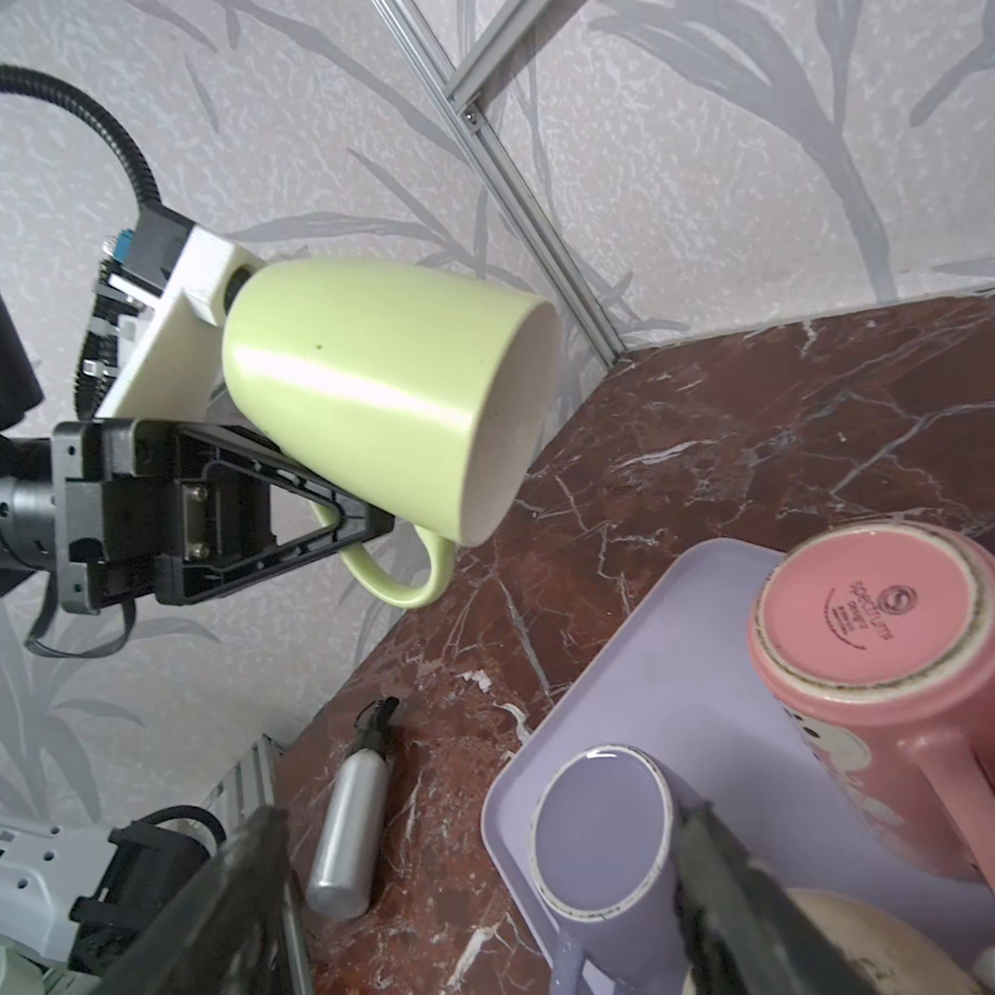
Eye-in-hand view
Input: Suppose the camera faces due south. Is the pink patterned mug located at (893, 645) on the west or east side of the silver bottle located at (351, 837)?
Output: west
Input: Rebuilding this photo as paper cutout layers, should the silver bottle located at (351, 837) be placed behind the pink patterned mug located at (893, 645)?
Output: yes
Input: Suppose a light puff of air blows the silver bottle located at (351, 837) slightly toward the camera's left. Do the silver bottle located at (351, 837) and the pink patterned mug located at (893, 645) end up closer together or further apart?
Output: further apart
Input: If this photo were flipped left-to-right, would the green mug located at (390, 369) be to the right or left of the blue-handled mug located at (608, 806)?
Output: right
Input: If a visual-servo error is the green mug located at (390, 369)'s pixel position minus the blue-handled mug located at (608, 806)'s, does the x part of that error point right or left?
Output: left
Input: If the gripper traveled in a straight line from the camera to each object, which trip would be longer, the silver bottle located at (351, 837) or the green mug located at (390, 369)?
Output: the silver bottle
